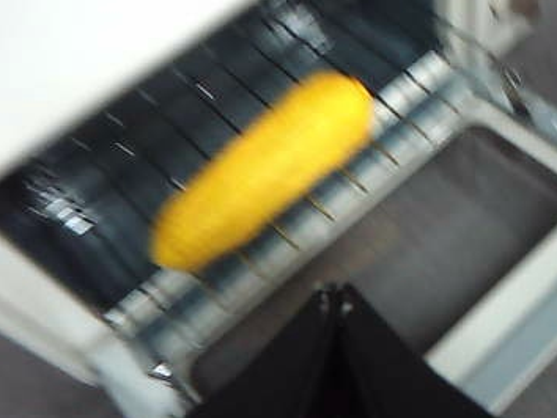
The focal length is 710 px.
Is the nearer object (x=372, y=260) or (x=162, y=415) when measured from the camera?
(x=162, y=415)

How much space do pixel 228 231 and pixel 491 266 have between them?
16.1cm

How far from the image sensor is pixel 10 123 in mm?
276

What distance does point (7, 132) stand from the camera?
0.899ft

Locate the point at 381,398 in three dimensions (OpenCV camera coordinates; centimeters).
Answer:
(1.3, 2.3, 8.9)

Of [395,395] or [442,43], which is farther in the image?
[442,43]

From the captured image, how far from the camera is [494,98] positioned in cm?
47.4

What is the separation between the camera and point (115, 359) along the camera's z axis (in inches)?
15.87

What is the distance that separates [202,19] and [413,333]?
22.2 centimetres

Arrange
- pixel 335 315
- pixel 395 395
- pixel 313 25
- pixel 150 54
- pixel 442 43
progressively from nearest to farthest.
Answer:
pixel 395 395 → pixel 335 315 → pixel 150 54 → pixel 442 43 → pixel 313 25

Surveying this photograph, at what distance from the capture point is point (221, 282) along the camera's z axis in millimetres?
421

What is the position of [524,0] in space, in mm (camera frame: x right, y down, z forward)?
(148, -125, 414)

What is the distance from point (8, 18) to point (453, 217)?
27.2 centimetres

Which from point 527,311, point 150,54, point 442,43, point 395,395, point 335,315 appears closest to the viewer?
point 395,395

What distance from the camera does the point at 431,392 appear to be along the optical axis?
0.09 metres

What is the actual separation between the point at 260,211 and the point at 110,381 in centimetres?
12.3

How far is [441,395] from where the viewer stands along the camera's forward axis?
0.09 m

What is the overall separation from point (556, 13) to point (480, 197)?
167mm

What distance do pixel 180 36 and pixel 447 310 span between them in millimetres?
227

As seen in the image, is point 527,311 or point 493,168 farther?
point 493,168

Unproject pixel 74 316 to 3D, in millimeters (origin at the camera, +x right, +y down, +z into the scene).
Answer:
(-99, 52, 363)

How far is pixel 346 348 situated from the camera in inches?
4.14

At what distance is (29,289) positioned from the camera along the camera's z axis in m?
0.33
